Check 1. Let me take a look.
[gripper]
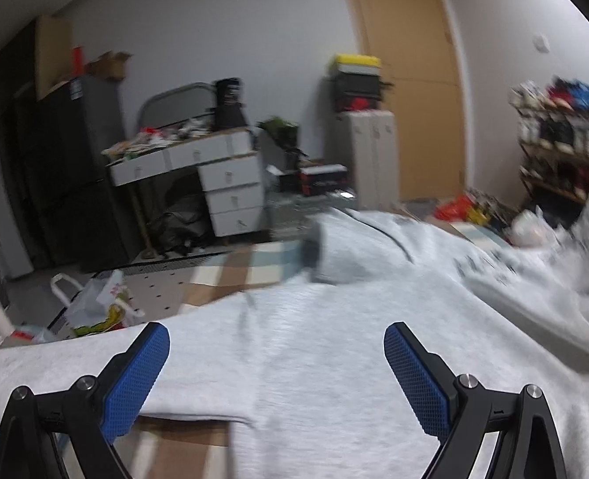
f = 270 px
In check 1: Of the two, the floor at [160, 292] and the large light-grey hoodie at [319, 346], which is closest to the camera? The large light-grey hoodie.
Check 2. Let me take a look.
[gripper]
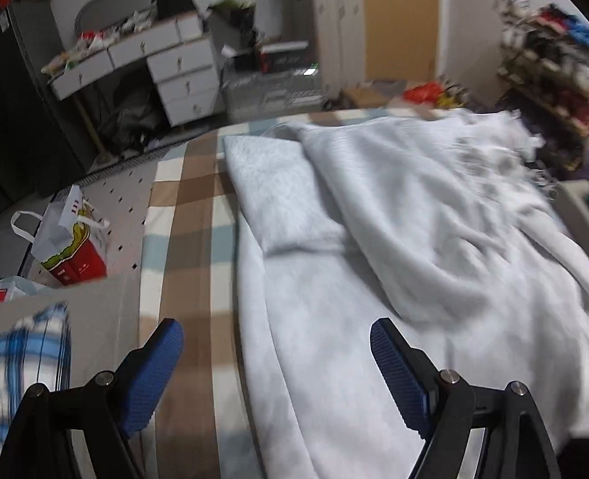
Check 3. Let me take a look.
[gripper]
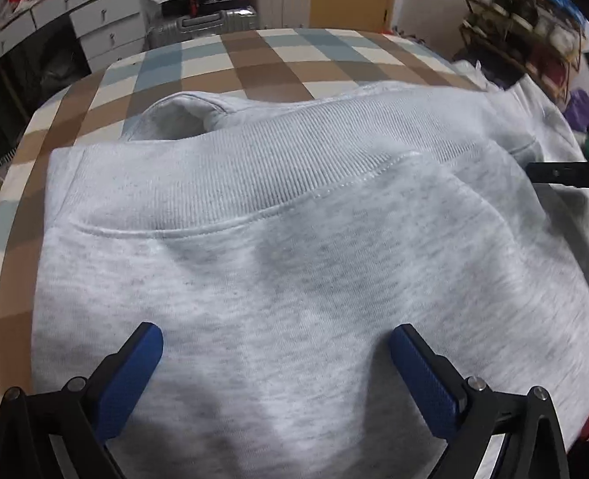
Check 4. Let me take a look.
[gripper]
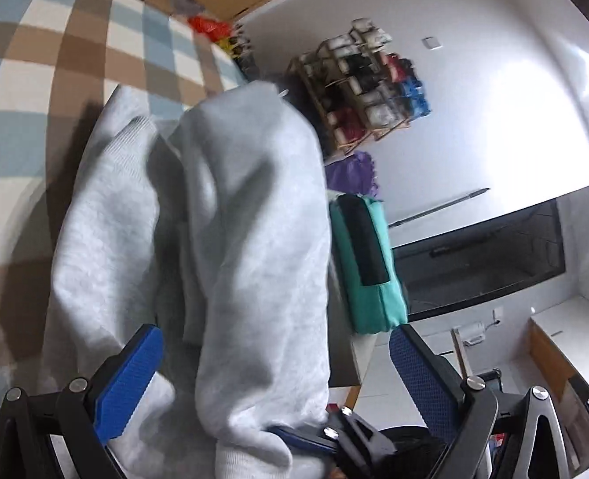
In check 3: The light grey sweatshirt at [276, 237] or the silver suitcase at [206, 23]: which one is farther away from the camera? That's the silver suitcase.
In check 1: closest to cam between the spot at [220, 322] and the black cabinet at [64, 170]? That would be the spot at [220, 322].
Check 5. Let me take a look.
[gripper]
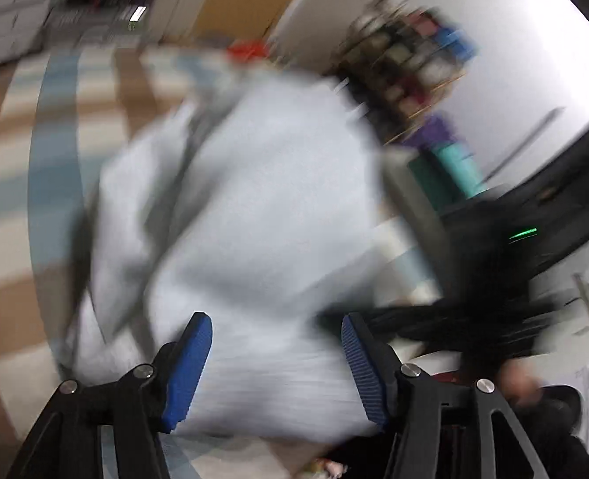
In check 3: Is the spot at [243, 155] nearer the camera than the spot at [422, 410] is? No.
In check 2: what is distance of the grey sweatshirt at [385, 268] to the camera About 221 mm.
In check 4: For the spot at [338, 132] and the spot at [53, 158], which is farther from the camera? It would be the spot at [338, 132].
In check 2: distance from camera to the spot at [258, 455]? That's 140 mm.
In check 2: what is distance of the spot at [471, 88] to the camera The depth is 1394 mm.
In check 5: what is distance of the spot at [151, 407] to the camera Roughly 60 mm from the viewpoint.
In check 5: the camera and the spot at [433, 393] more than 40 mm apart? Yes.
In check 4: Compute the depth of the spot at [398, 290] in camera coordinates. It's about 499 mm away.
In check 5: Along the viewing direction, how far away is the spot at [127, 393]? 60 mm or so.
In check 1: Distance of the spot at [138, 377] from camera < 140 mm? Yes.
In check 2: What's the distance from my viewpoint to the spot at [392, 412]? Approximately 153 mm.
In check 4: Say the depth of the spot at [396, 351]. The camera is 96 mm from the spot at [396, 351].
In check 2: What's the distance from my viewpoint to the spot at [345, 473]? Depth: 128 mm.
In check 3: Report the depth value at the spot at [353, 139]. I'd estimate 126 mm.
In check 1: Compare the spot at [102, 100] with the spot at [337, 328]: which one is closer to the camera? The spot at [337, 328] is the nearer one.
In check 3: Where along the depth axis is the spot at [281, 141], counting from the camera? The spot at [281, 141] sits about 125 mm away.
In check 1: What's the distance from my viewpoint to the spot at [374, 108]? The camera is 1451 mm from the spot at [374, 108].
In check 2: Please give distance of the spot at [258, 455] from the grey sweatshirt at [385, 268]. My estimate is 174 mm.
